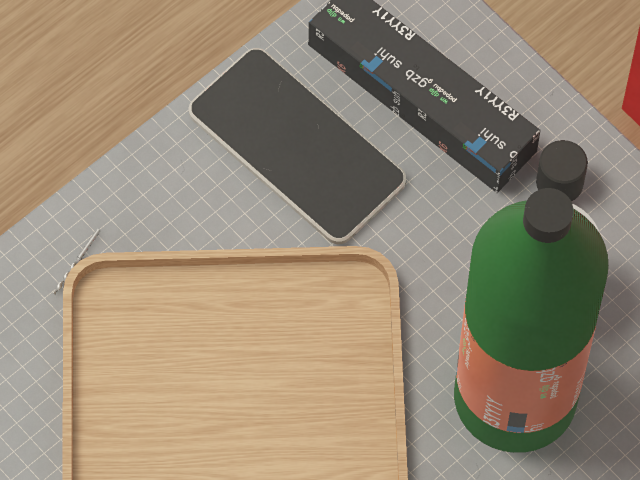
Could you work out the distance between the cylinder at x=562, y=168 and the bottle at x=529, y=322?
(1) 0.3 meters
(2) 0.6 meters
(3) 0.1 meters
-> 1
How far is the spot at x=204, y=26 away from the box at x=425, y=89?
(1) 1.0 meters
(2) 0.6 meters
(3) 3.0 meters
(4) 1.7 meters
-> 1
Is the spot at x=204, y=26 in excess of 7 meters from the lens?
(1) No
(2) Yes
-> 1
